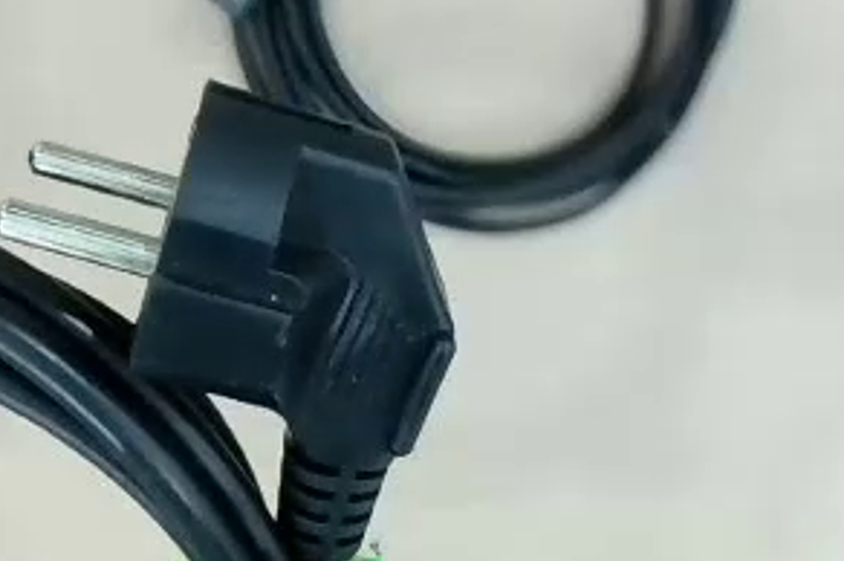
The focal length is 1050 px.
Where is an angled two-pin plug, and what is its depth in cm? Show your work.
Location: (293, 302)
Opposite edges: (162, 380), (397, 161)
Span in pixels = √((397 − 162)² + (380 − 161)²) = 321 px
Real span ≈ 3.4 cm
Depth = focal length × real span / span in pixels = 1050 × 3.4 / 321 = 11.1 cm
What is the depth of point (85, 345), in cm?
12.2
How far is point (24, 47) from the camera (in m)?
0.300
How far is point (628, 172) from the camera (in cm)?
30.8
